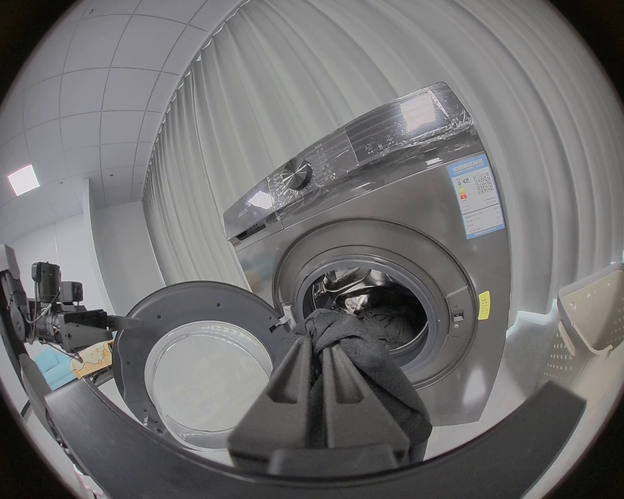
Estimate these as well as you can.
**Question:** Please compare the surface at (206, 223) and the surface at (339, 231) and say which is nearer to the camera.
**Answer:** the surface at (339, 231)

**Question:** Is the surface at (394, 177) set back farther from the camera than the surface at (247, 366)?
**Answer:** no

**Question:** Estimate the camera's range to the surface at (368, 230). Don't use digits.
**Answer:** twenty-eight centimetres

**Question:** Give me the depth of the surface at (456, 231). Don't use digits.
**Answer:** twenty centimetres

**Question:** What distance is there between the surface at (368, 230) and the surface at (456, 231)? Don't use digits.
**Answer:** fourteen centimetres

